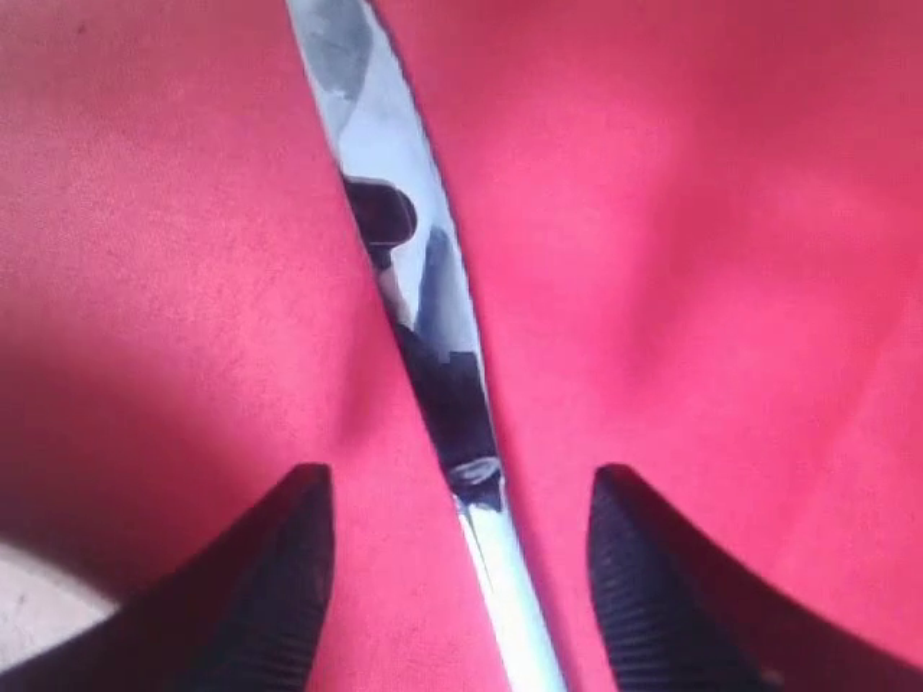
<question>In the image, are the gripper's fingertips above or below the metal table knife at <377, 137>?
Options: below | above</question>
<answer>below</answer>
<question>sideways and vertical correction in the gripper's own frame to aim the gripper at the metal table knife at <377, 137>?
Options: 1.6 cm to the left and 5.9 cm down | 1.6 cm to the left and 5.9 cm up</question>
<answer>1.6 cm to the left and 5.9 cm up</answer>
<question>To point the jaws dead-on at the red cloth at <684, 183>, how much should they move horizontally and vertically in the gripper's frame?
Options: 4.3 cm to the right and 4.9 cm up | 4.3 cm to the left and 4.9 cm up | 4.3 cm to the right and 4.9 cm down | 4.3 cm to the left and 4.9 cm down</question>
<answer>4.3 cm to the right and 4.9 cm up</answer>
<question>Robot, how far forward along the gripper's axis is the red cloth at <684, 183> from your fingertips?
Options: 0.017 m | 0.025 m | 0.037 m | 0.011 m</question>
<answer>0.037 m</answer>
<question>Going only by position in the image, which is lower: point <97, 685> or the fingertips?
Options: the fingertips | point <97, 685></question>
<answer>point <97, 685></answer>
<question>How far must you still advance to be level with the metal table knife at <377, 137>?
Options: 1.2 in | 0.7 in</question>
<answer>1.2 in</answer>
